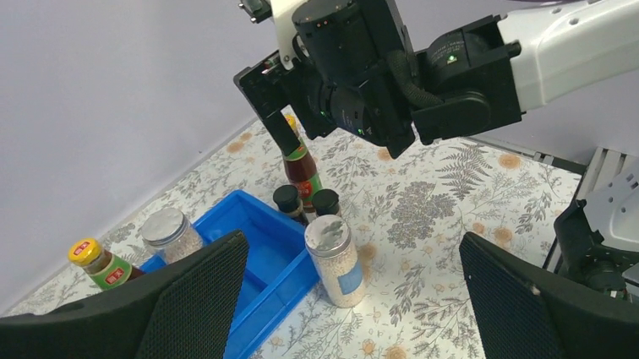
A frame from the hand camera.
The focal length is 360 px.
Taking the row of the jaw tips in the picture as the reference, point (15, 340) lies below it.
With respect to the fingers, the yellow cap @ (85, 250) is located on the left.
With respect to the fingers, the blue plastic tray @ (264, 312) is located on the left.
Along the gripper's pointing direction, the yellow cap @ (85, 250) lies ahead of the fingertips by 13.4 cm.
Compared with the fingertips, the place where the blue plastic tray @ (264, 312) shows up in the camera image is lower.
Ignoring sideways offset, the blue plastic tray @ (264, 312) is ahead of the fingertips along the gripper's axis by 11.0 cm.
